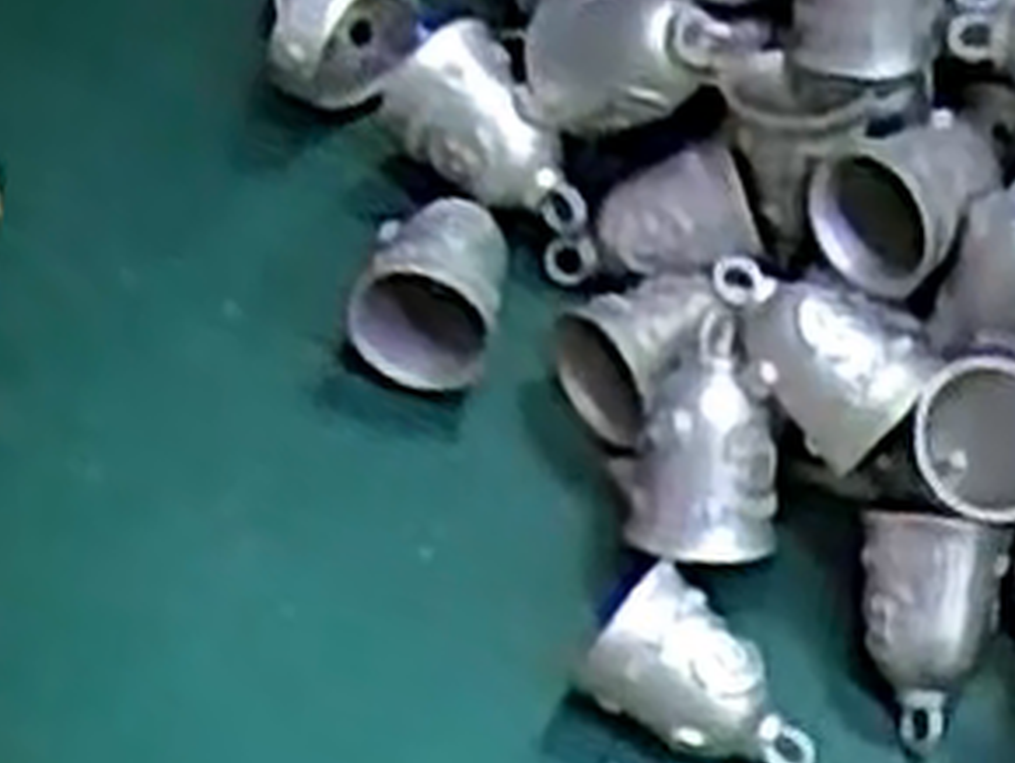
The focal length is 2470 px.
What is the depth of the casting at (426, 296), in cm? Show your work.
Edge pixels: (439, 198), (439, 396)
Actual size ≈ 3.3 cm
Apparent size = 396 − 198 = 198 px
Distance from the camera = focal length × actual size ÷ apparent size = 2470 × 3.3 ÷ 198 = 41.2 cm
